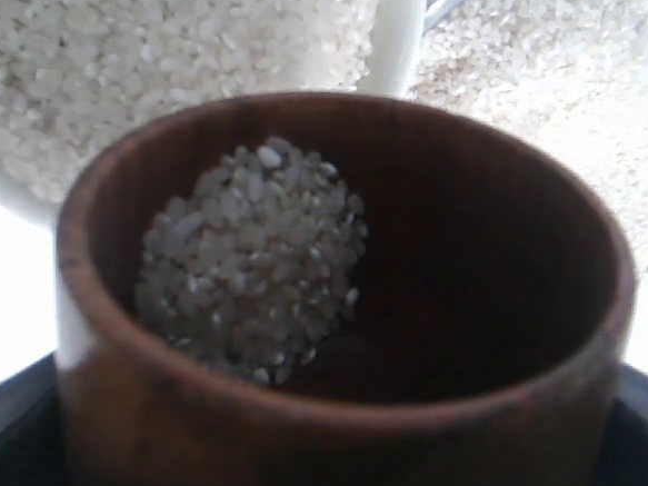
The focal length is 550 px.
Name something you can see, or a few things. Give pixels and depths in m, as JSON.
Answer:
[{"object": "wooden cup", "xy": [178, 418], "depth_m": 0.056}]

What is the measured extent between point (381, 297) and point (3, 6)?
0.102 meters

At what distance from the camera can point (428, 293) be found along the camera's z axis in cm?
11.6

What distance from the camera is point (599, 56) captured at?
0.671 ft

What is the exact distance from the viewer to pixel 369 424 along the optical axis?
0.054 metres

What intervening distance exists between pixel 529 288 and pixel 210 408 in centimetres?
6.5

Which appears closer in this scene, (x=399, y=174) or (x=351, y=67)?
(x=399, y=174)

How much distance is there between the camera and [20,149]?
0.412 feet

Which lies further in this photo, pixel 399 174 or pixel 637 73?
pixel 637 73

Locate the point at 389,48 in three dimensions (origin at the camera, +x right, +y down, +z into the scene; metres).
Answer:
(0.019, -0.057, 0.159)

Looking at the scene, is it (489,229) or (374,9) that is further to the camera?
(374,9)

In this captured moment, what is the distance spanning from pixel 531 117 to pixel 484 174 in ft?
0.396

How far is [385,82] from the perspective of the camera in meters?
0.163

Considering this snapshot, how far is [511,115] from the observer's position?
20.2cm

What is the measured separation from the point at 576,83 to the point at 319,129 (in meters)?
0.143

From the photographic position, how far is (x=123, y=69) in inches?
5.16

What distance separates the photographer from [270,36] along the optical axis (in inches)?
5.78

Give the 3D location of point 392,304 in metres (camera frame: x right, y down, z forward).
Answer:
(0.015, 0.013, 0.120)
